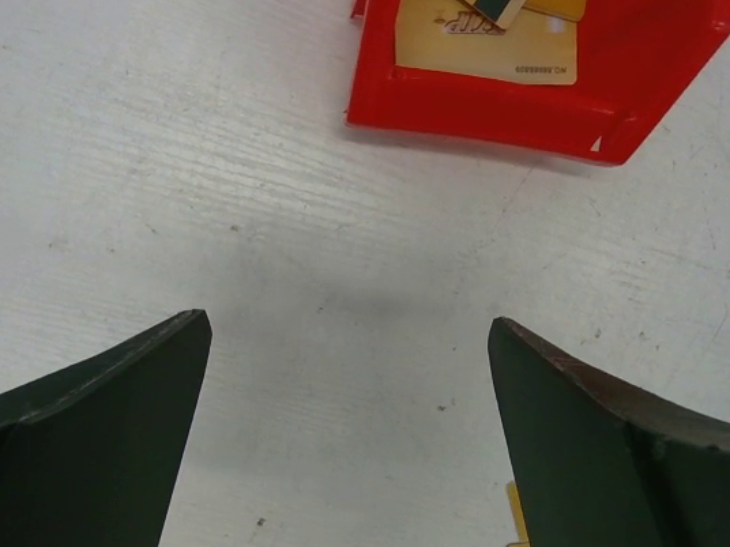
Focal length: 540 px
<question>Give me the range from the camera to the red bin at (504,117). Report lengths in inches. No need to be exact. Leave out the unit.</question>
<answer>8</answer>
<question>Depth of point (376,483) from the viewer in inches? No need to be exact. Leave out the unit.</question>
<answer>10</answer>
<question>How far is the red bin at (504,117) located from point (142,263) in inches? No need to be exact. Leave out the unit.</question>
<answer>6</answer>
